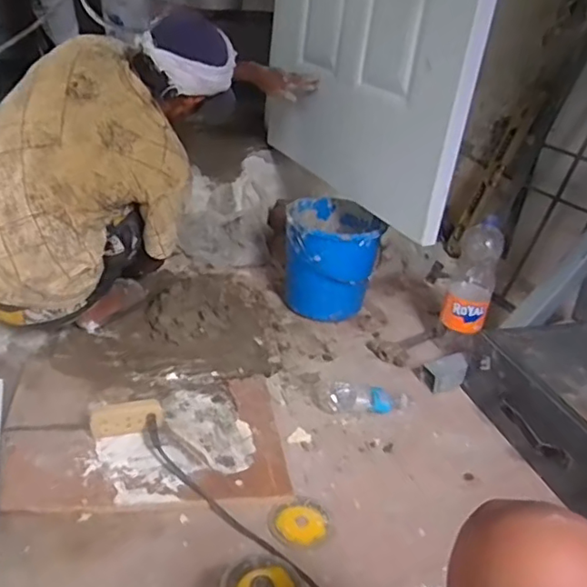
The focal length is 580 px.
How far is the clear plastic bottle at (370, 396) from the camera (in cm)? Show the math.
Edge pixels: (323, 399), (407, 402)
Physical span: about 17.3 cm
Span in the image = sqrt((407 - 323)^2 + (402 - 399)^2) = 84 px
Depth = focal length * physical span / span in the image = 580 * 17.3 / 84 = 119.5 cm
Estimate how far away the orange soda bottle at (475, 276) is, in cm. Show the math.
Edge pixels: (490, 218), (458, 333)
Physical span: about 28.0 cm
Span in the image = sqrt((490 - 458)^2 + (333 - 218)^2) = 119 px
Depth = focal length * physical span / span in the image = 580 * 28.0 / 119 = 136.5 cm
